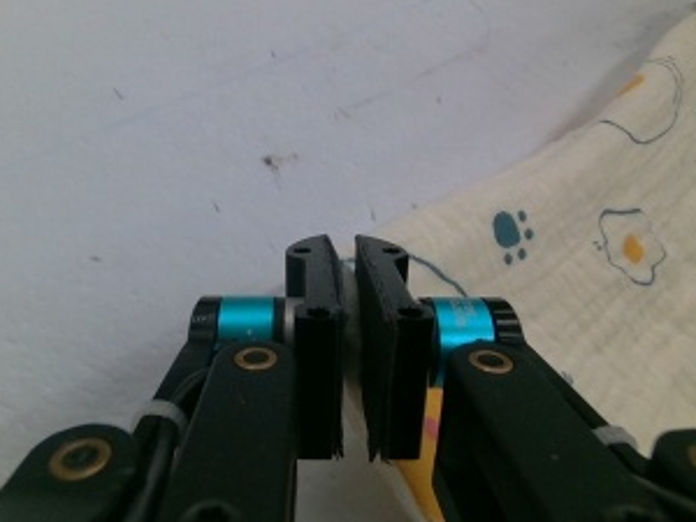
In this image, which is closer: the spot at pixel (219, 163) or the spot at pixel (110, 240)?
The spot at pixel (110, 240)

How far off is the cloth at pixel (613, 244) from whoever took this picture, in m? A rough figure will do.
0.19 m

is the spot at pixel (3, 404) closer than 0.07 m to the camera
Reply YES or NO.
NO

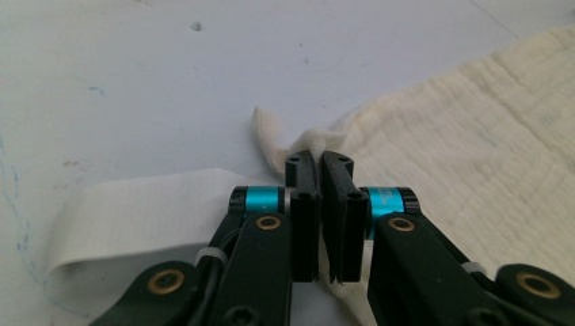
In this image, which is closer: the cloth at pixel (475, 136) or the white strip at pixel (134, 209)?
The white strip

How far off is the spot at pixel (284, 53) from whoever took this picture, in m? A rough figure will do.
0.15 m

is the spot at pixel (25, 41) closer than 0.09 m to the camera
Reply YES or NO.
NO

